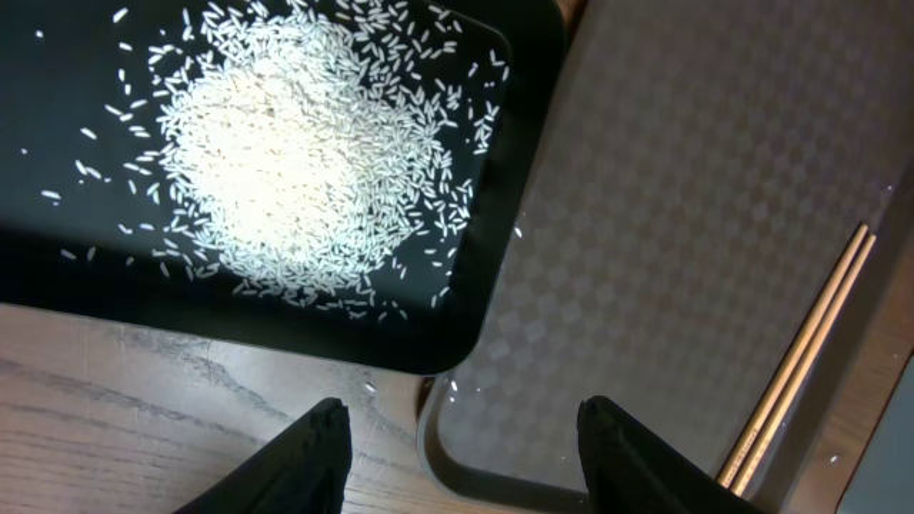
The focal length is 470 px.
[request] If I want the fingers aimed exactly at the black tray at pixel (59, 84), how do I shift them without going forward? Answer in a sentence.
[reply] Move the gripper 169 millimeters to the left and 52 millimeters up.
[request] Teleop check — nudging the hand 70 millimeters forward, would it still be short of the black tray at pixel (59, 84)? Return a boolean.
[reply] True
